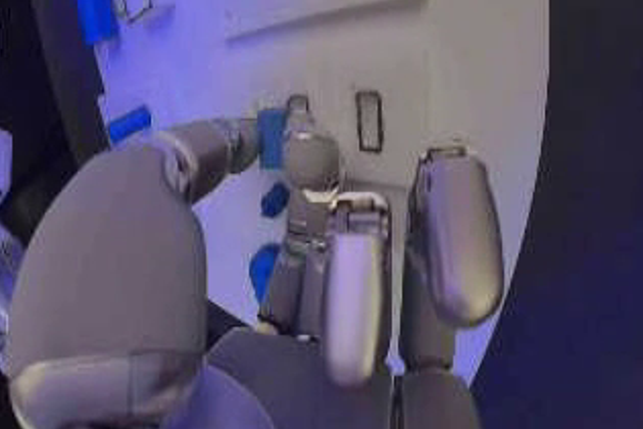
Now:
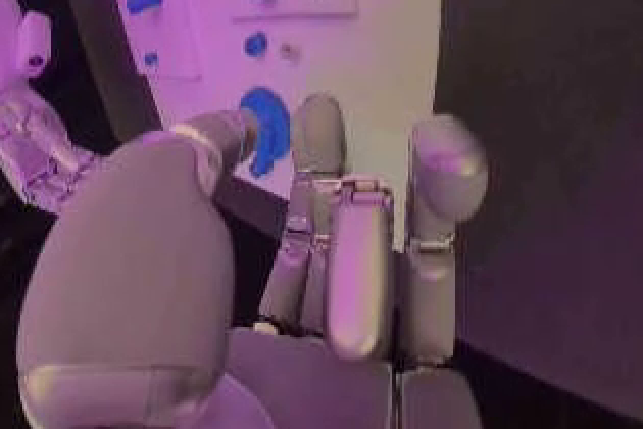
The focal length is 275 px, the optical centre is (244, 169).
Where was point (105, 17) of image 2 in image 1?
[88, 120]
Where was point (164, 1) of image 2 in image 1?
[153, 125]
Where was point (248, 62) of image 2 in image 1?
[262, 217]
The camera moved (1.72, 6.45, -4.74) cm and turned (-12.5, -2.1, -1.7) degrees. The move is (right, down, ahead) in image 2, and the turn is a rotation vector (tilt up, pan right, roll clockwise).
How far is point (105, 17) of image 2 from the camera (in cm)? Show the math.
Match in image 1: (88, 120)
Lens distortion: too large to triangulate
Depth by eye ≈ 43.6 cm
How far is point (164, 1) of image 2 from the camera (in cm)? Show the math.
Match in image 1: (153, 125)
Lens distortion: too large to triangulate
Depth by eye ≈ 28.0 cm
